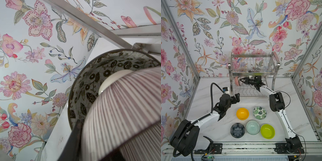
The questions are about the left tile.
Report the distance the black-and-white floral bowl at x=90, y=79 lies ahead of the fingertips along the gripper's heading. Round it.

0.05 metres.

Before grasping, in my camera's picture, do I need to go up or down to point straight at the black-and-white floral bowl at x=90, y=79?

Up.

